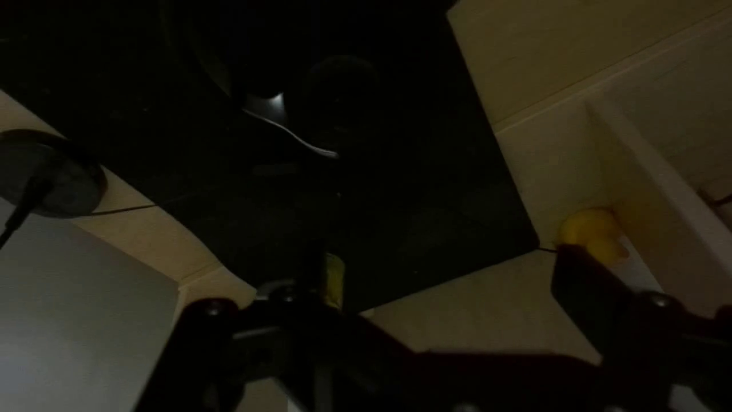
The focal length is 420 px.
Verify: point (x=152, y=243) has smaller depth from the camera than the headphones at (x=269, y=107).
no
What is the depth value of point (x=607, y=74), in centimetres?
44
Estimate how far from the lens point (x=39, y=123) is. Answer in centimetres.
43
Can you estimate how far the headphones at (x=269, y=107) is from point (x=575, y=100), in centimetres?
33
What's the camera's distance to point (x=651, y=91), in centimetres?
45
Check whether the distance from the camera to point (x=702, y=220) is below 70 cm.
yes
